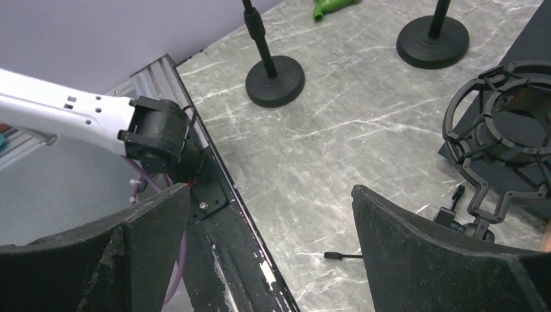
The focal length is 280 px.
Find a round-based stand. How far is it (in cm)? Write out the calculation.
Pixel: (272, 92)
Opposite edges: (247, 93), (303, 71)
Span in pixels = √((303 − 247)² + (93 − 71)²) = 60 px
Physical span ≈ 10.8 cm
Depth = focal length × physical span / span in pixels = 280 × 10.8 / 60 = 50.4 cm
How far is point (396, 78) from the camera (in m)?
0.46
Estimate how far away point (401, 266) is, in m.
0.09
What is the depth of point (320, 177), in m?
0.42
